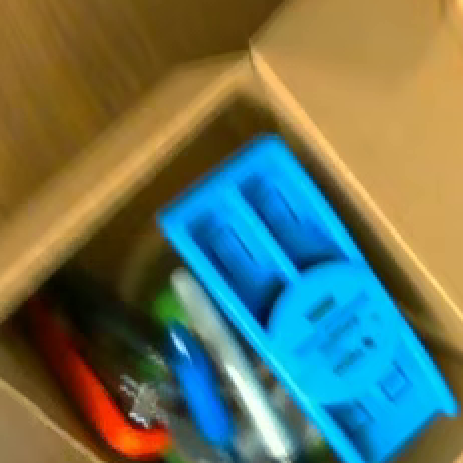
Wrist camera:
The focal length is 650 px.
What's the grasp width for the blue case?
0.053 metres

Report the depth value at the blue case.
0.231 metres

